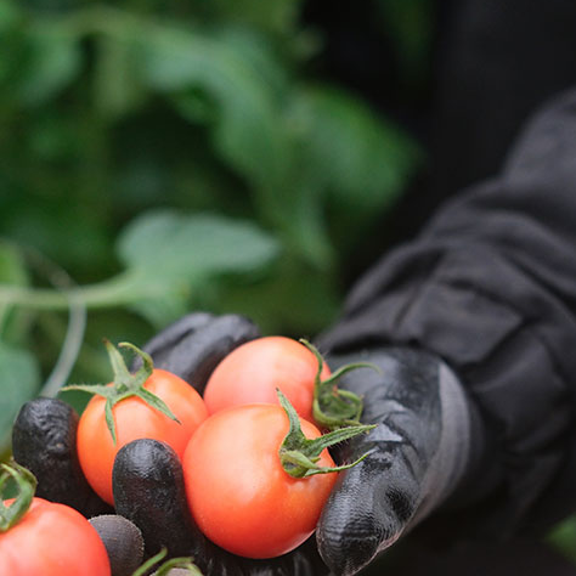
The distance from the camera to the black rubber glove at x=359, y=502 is 40.9 cm.
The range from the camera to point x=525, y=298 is 50.1 cm.
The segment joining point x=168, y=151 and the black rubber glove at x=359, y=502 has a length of 41.4 cm.
